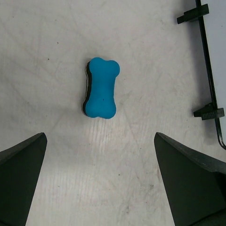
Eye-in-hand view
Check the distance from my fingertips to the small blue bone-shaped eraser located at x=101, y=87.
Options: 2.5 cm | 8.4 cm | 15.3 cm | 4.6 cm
8.4 cm
